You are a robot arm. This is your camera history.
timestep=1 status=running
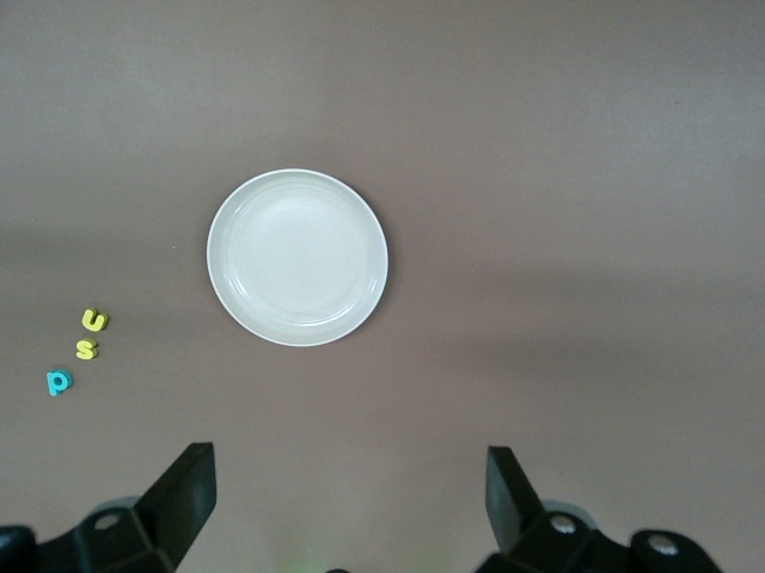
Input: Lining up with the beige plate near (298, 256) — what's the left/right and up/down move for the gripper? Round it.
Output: Left: 9 cm and up: 5 cm.
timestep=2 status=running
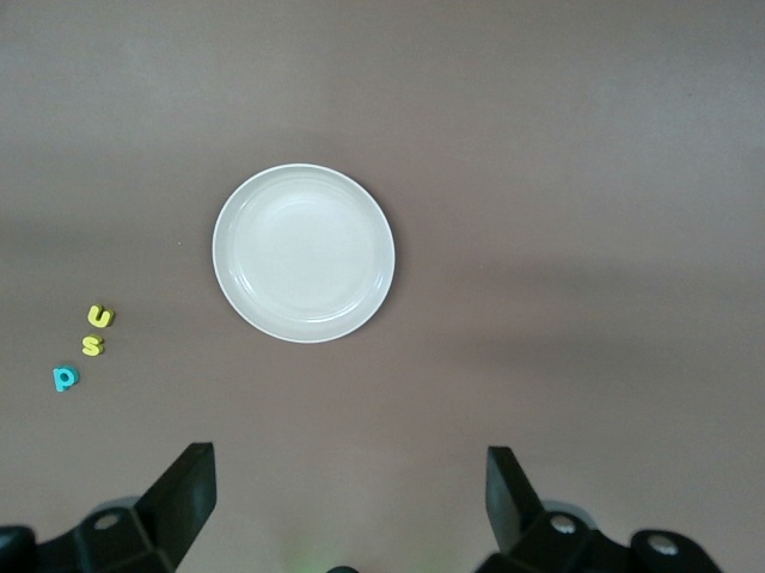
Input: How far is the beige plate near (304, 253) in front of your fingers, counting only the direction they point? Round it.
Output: 37 cm.
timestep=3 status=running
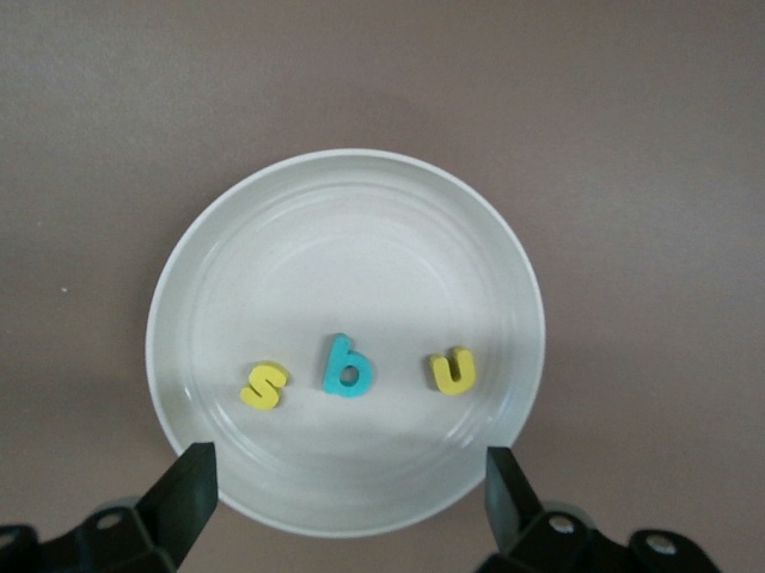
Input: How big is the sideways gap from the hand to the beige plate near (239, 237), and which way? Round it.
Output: Left: 6 cm.
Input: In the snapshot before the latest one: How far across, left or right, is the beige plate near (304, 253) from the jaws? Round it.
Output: Left: 8 cm.
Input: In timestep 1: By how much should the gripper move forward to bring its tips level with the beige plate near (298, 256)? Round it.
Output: 37 cm.
